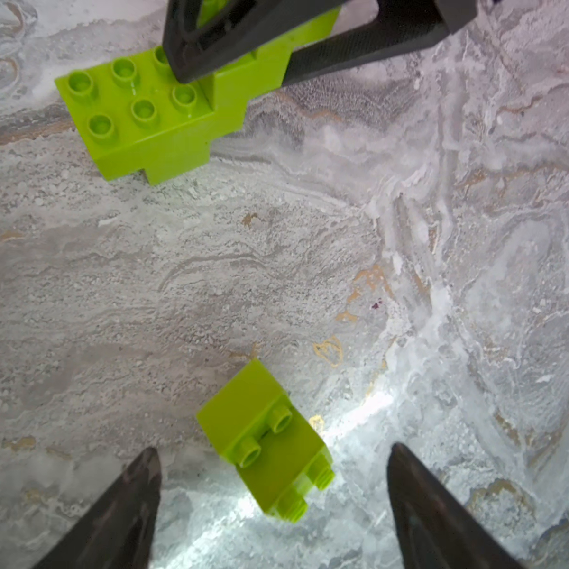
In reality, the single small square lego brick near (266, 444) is 31 mm wide.
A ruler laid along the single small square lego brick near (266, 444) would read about 50 mm.
